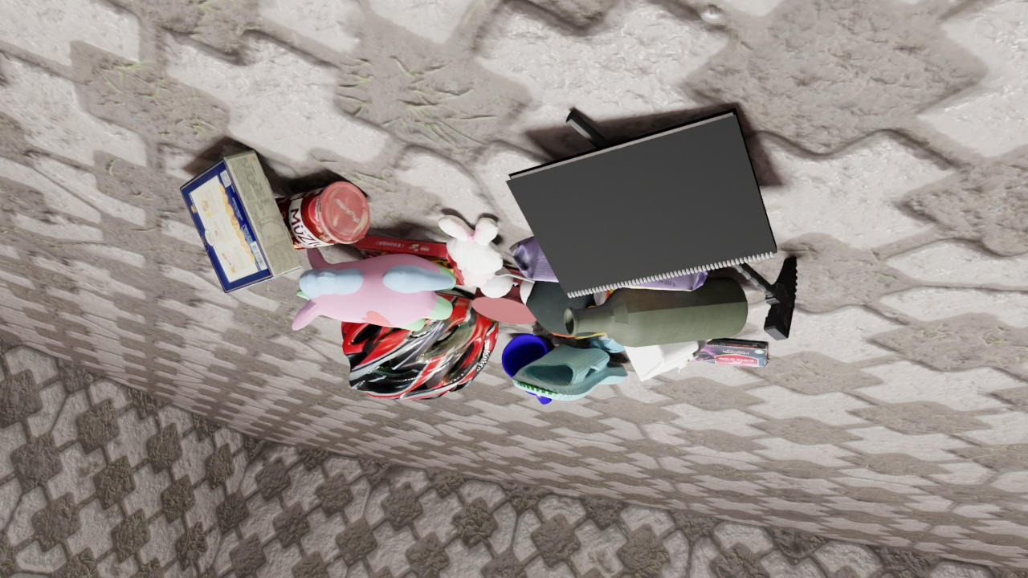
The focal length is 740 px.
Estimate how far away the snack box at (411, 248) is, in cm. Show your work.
Opposite edges: (354, 244), (462, 277)
Physical size ≈ 15.3 cm
Size in the image = √((462 - 354)² + (277 - 244)²) = 113 px
Distance from the camera = focal length × physical size / size in the image = 740 × 15.3 / 113 = 100.2 cm
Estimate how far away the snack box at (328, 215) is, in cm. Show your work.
Opposite edges: (287, 228), (368, 205)
Physical size ≈ 10.0 cm
Size in the image = √((368 - 287)² + (228 - 205)²) = 84 px
Distance from the camera = focal length × physical size / size in the image = 740 × 10.0 / 84 = 88.1 cm
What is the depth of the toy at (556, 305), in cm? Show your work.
Opposite edges: (523, 282), (593, 306)
Physical size ≈ 9.1 cm
Size in the image = √((593 - 523)² + (306 - 282)²) = 74 px
Distance from the camera = focal length × physical size / size in the image = 740 × 9.1 / 74 = 91.0 cm
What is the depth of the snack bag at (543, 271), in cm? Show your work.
Opposite edges: (509, 250), (698, 288)
Physical size ≈ 20.5 cm
Size in the image = √((698 - 509)² + (288 - 250)²) = 193 px
Distance from the camera = focal length × physical size / size in the image = 740 × 20.5 / 193 = 78.6 cm
